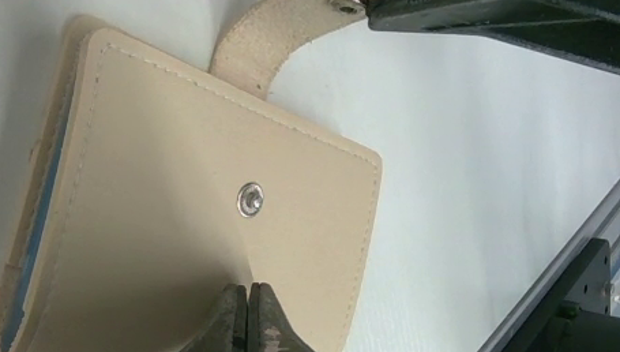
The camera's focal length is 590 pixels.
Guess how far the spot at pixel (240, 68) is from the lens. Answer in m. That's 0.163 metres.
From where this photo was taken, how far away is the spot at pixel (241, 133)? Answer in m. Roughly 0.142 metres.
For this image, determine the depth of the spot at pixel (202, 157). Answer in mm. It's roughly 133 millimetres from the lens.
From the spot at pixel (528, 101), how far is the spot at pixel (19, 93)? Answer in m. Estimated: 0.267 metres.
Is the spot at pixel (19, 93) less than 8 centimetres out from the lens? No
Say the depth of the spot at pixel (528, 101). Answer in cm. About 32.2 centimetres.
